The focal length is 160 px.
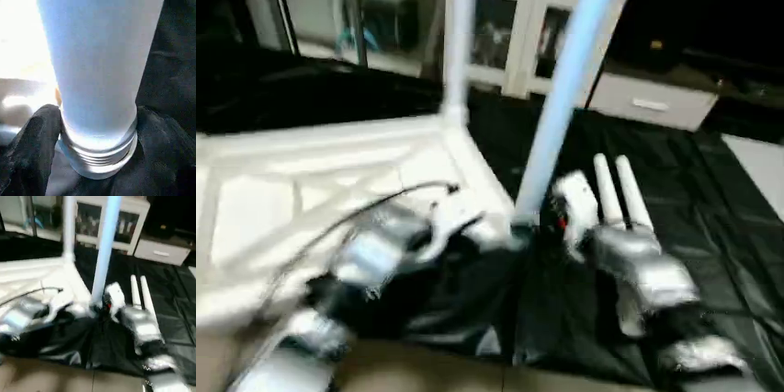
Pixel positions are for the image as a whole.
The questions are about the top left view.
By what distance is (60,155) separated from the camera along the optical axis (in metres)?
0.14

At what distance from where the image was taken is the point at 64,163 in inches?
5.51

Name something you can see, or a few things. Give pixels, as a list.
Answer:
- white tubular leg (98, 73)

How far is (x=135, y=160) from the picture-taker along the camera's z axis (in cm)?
14.4

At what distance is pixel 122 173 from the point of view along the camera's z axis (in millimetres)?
138

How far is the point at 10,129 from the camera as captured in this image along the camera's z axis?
0.16 m

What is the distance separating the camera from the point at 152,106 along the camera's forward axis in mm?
182
